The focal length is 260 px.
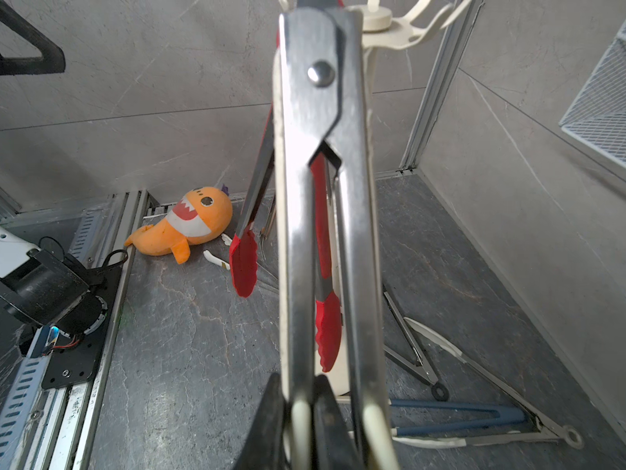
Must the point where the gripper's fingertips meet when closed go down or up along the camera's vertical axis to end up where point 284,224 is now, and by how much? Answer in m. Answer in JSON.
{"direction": "up", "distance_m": 0.053}

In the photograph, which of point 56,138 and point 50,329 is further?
point 56,138

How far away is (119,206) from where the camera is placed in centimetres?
60.8

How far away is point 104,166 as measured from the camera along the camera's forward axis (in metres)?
0.582

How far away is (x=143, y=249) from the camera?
0.503 metres

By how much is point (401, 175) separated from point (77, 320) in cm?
75.6

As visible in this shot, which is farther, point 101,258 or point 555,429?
point 101,258

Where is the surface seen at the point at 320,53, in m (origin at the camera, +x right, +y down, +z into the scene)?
(0.002, -0.043, 0.068)

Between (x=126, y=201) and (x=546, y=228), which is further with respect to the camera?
(x=126, y=201)

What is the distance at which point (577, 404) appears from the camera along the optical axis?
0.395m

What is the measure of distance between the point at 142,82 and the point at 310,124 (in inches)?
23.07

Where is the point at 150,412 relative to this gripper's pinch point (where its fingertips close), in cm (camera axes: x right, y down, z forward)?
(-23.1, 18.6, 27.2)

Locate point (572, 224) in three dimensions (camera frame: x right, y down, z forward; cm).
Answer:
(39.6, -1.5, 41.7)

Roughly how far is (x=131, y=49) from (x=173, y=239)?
31.9 centimetres

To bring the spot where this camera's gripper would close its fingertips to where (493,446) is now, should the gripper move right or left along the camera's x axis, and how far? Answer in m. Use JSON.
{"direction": "right", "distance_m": 0.243}

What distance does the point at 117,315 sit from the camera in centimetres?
44.9

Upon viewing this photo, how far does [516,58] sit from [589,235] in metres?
0.293

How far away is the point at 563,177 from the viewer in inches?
16.50

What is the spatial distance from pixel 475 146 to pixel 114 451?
78.2cm

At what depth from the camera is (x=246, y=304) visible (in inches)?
18.53

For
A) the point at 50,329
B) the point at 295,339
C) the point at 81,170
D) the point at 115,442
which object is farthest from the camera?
the point at 81,170

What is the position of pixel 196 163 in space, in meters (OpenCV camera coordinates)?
(-0.287, -0.163, 0.633)

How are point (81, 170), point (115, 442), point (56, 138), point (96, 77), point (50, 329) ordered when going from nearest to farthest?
1. point (115, 442)
2. point (50, 329)
3. point (96, 77)
4. point (56, 138)
5. point (81, 170)

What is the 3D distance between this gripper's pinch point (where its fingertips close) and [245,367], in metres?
0.359

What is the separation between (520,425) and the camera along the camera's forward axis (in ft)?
1.222

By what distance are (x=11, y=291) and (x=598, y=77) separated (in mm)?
697

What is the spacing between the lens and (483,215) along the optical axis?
0.570 metres
